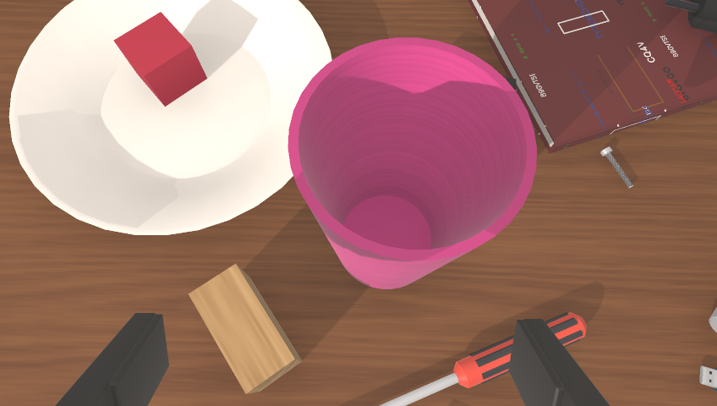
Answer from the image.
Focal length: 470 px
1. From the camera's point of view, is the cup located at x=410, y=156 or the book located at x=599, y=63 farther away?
The book is more distant.
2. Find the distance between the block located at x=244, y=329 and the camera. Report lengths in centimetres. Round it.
Roughly 19 centimetres from the viewpoint.
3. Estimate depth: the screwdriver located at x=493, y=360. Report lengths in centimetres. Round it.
Somewhere near 21 centimetres.
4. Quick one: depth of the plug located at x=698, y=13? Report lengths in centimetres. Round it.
27 centimetres, roughly.
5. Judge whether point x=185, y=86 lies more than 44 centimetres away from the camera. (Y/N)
N.
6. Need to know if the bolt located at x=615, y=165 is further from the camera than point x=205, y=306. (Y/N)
Y.
